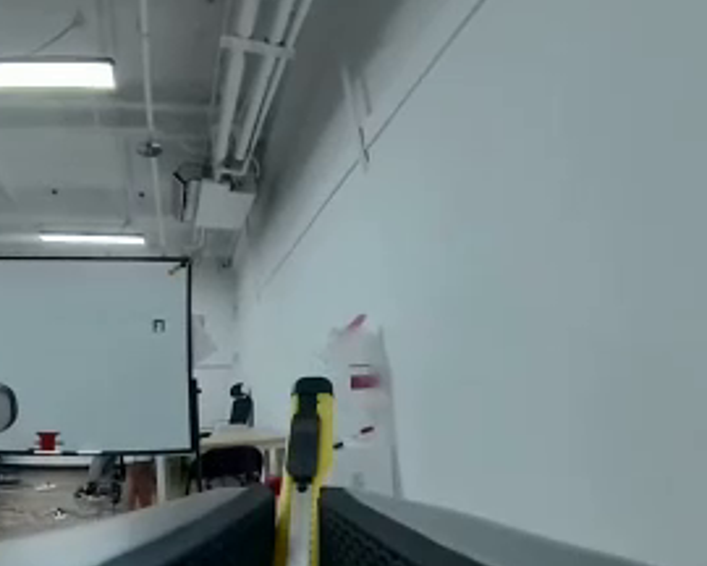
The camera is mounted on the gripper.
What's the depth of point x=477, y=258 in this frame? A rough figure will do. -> 4 ft
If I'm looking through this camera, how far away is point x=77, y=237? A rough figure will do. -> 12 ft
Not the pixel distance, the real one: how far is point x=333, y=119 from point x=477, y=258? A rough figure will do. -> 5 ft
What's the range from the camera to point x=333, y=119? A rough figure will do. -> 7 ft
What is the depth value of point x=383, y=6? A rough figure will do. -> 5 ft
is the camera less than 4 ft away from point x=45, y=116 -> no
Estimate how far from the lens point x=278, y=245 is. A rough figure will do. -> 10 ft
